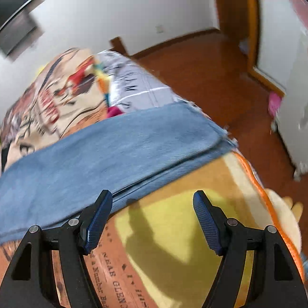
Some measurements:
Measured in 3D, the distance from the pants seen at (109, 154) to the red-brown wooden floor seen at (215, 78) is 111 cm.
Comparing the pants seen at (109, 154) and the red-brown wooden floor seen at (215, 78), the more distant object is the red-brown wooden floor.
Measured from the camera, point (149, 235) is 13 cm away.
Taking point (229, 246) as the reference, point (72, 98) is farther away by 31 cm.
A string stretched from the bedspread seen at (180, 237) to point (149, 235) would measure 3 cm.
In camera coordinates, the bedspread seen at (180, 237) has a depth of 12 cm.
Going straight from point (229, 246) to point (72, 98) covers 46 cm.
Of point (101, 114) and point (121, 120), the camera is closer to point (121, 120).
